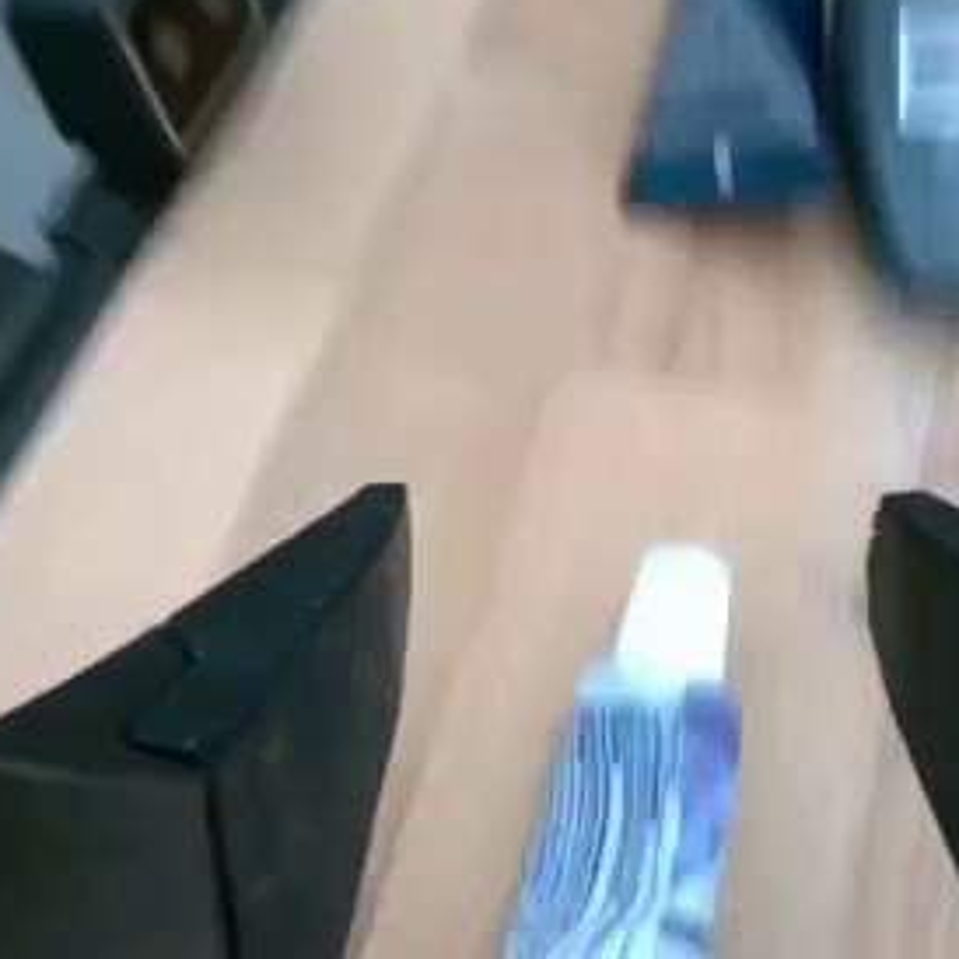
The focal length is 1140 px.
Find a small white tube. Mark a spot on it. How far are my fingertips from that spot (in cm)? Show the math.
Where the fingertips would meet: pixel (632, 530), depth ≈ 10.9 cm
Small white tube: pixel (617, 764), depth ≈ 16.4 cm
Forward = object depth - fingertip depth = 16.4 - 10.9 = 5.5 cm
Right of the fingertips ≈ 0.3 cm
Down from the fingertips ≈ 4.3 cm
Total distance = √(forward² + right² + down²) = √(5.5² + 0.3² + 4.3²) = 7.0 cm
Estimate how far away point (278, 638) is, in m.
0.074
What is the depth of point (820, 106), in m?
0.234
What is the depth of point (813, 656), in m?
0.186
